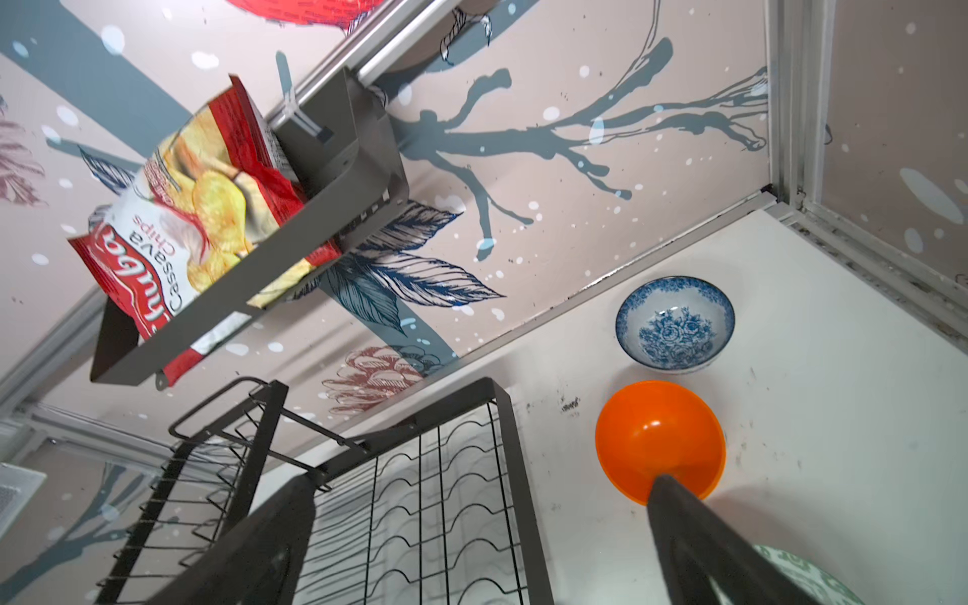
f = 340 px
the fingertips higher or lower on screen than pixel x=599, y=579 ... higher
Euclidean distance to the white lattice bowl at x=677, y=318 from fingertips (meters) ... 0.41
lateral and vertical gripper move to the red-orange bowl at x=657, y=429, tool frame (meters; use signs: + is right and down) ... (0.18, 0.18)
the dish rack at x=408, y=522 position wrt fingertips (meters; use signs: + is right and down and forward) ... (-0.10, 0.37, 0.22)
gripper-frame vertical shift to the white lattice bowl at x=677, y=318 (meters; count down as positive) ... 0.12
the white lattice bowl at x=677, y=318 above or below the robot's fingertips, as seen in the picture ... above
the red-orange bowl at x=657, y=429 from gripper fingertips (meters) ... 0.33
